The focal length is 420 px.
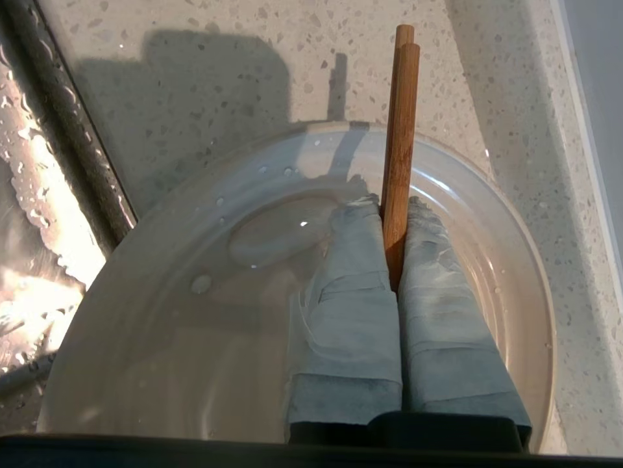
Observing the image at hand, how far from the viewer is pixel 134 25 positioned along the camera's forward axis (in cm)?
15.8

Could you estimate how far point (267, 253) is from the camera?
0.520ft

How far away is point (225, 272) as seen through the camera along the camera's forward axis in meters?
0.154

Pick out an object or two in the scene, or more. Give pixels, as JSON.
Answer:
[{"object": "wet white dish", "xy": [189, 312]}, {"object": "brown chopsticks", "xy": [400, 130]}, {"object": "speckled desk", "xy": [202, 78]}]

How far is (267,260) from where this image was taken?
15.9 cm
